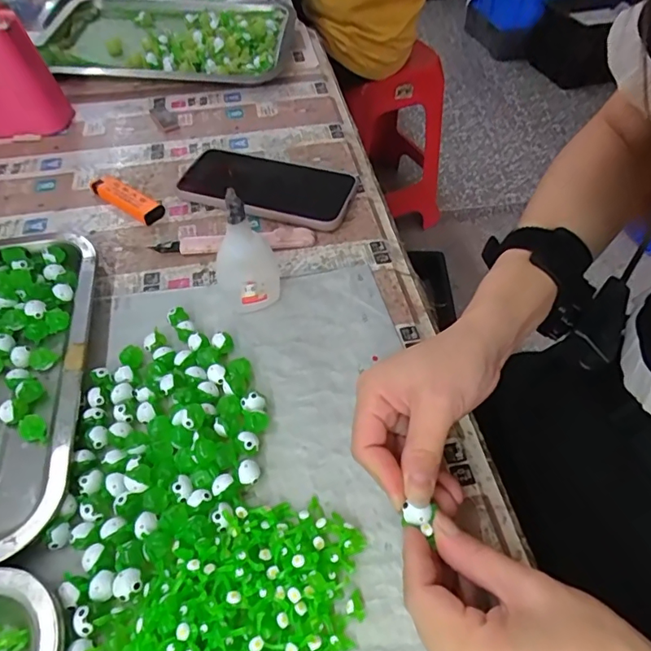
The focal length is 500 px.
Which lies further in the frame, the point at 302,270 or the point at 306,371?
the point at 302,270

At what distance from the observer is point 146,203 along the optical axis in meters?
0.455

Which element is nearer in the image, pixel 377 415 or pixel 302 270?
pixel 377 415

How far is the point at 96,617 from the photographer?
245 mm

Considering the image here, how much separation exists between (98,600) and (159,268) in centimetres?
25.1

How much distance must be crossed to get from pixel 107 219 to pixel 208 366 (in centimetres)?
21.3

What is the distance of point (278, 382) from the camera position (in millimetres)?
342

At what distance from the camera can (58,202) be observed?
47.5cm

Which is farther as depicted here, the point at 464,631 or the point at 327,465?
the point at 327,465

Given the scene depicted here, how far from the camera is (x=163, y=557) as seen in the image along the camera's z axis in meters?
0.263

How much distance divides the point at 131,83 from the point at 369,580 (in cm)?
60.7

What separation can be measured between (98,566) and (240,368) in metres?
0.138

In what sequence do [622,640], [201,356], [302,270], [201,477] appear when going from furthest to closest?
[302,270] > [201,356] > [201,477] > [622,640]

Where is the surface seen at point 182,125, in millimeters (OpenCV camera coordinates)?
(-159, -222, 552)

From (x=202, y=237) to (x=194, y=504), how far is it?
0.762 feet

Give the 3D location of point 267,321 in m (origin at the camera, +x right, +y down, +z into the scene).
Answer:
(-0.044, -0.003, 0.377)

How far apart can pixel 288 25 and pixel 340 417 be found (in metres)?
0.586

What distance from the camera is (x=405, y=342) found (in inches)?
14.28

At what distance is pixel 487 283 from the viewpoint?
30.6 centimetres

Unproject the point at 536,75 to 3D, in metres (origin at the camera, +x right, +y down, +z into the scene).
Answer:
(1.047, -1.241, 2.460)

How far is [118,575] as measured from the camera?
25.2 centimetres

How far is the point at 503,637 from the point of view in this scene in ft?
0.626

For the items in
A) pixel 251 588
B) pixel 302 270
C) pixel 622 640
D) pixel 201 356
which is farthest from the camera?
pixel 302 270
